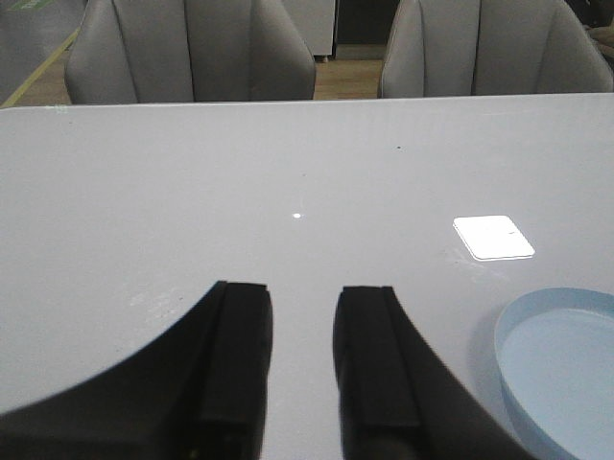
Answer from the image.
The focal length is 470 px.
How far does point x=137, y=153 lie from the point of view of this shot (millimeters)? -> 662
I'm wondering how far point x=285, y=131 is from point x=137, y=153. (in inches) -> 8.6
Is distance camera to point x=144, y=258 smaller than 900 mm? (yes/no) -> Yes.
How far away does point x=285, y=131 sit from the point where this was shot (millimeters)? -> 731
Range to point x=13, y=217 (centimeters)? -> 53.4
